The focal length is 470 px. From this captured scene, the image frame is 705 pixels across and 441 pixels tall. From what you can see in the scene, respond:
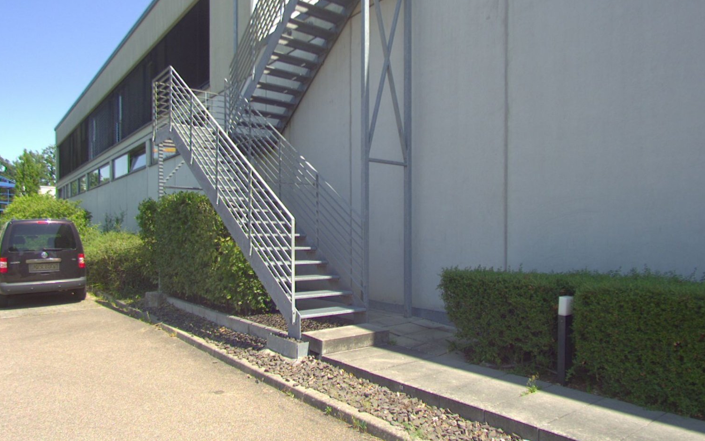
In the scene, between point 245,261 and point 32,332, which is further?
point 32,332

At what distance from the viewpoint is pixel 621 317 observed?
3.68m

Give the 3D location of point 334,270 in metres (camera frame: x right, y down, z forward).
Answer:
(-0.25, 0.66, 6.37)

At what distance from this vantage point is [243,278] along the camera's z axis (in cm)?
678

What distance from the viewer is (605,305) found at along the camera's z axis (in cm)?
378

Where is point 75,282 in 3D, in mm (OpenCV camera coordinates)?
(-5991, 1301, 9671)

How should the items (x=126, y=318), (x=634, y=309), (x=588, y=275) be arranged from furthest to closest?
(x=126, y=318) → (x=588, y=275) → (x=634, y=309)

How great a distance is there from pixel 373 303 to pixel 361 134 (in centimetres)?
272

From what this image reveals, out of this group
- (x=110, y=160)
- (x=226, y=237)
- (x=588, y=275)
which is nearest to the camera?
(x=588, y=275)

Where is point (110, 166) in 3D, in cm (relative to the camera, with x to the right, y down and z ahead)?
(-1119, -242, 2095)

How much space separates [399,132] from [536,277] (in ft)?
9.76

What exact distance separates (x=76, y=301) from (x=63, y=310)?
2.81 ft

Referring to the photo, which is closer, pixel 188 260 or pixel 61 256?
pixel 188 260

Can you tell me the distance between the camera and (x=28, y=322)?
7.94 meters

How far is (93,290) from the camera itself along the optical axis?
38.0 ft

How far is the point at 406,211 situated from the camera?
23.0 feet

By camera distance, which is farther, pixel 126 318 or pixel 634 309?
pixel 126 318

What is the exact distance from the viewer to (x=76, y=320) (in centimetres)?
813

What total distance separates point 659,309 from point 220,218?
517 centimetres

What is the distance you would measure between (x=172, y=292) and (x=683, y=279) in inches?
282

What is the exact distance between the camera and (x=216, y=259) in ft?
21.9

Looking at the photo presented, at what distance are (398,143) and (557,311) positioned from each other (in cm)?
366

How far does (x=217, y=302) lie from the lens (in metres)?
6.77
